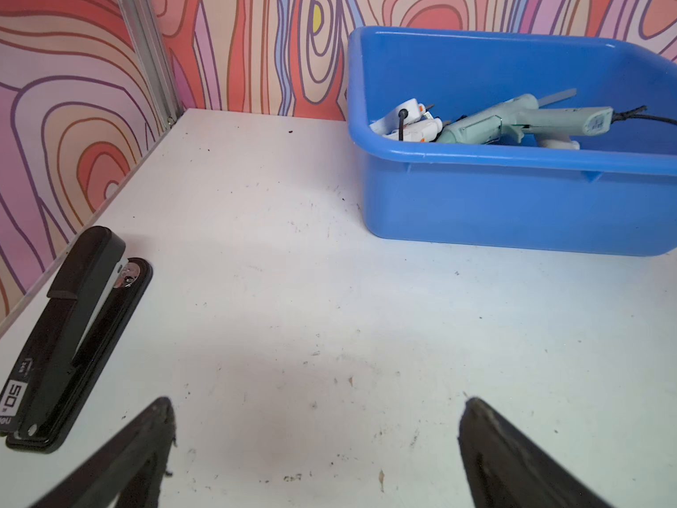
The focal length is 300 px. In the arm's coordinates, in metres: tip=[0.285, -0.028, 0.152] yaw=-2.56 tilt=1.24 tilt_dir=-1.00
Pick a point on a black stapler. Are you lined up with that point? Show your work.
Black stapler: pixel (97, 288)
Going straight down, the gripper lands at: (308, 486)
Error right in the picture ≈ -0.172 m
Error up in the picture ≈ 0.115 m
Picture right, in the arm's axes = (cos(yaw), sin(yaw)) = (cos(-2.56), sin(-2.56)) = (-0.836, -0.549)
Picture up, in the arm's axes = (-sin(yaw), cos(yaw)) = (0.549, -0.836)
Move = error right × picture right + error up × picture up = -0.172 × (-0.836, -0.549) + 0.115 × (0.549, -0.836) = (0.207, -0.002) m
Target = tip + move = (0.285, -0.028) + (0.207, -0.002) = (0.492, -0.030) m
Distance to move = √(0.207² + (-0.002)²) = 0.207 m
Lined up (within 0.02 m)? 0.207 ≥ 0.02, so no
